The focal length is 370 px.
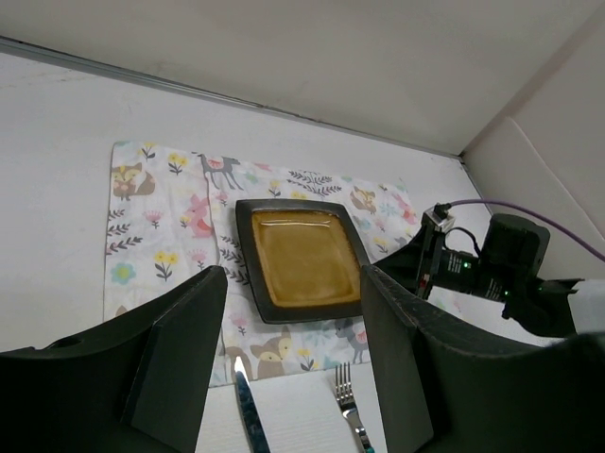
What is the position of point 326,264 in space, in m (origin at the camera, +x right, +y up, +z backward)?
(0.032, -0.050, -0.560)

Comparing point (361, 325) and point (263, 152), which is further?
point (263, 152)

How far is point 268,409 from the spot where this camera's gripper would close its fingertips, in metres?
0.32

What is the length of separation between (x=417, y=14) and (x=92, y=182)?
24.21 inches

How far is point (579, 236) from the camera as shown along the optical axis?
0.78m

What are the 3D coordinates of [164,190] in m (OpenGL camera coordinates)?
(-0.196, 0.058, -0.512)

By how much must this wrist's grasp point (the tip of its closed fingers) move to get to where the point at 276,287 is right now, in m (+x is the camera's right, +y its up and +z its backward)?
(-0.033, -0.058, -0.346)

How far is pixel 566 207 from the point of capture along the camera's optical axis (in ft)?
2.64

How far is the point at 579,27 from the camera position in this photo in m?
0.78

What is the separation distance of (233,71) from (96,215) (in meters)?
0.38

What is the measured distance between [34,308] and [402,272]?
0.44 metres

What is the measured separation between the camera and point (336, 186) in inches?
27.10

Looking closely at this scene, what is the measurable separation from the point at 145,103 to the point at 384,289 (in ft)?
1.98

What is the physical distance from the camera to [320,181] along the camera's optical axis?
67.7 cm

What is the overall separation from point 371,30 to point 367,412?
2.083 feet

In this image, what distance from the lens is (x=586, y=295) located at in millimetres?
414

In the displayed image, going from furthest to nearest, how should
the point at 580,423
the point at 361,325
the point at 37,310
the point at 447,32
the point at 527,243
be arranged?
1. the point at 447,32
2. the point at 361,325
3. the point at 527,243
4. the point at 37,310
5. the point at 580,423

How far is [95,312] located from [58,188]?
171 millimetres

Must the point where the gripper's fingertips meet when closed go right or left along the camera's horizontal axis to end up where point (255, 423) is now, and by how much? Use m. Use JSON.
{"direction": "left", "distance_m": 0.047}

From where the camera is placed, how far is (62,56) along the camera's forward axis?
0.58 m

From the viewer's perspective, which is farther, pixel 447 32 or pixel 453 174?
pixel 453 174

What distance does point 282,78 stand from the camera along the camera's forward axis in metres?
0.71

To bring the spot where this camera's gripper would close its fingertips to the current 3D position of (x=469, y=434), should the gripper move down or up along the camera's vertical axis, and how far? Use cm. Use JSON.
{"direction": "down", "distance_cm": 1.6}

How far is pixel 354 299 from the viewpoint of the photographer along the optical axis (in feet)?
1.75

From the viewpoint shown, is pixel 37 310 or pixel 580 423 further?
pixel 37 310

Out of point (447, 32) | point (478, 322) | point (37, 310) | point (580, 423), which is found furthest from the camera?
point (447, 32)

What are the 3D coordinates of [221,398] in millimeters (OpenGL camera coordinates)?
(-89, -179, -393)
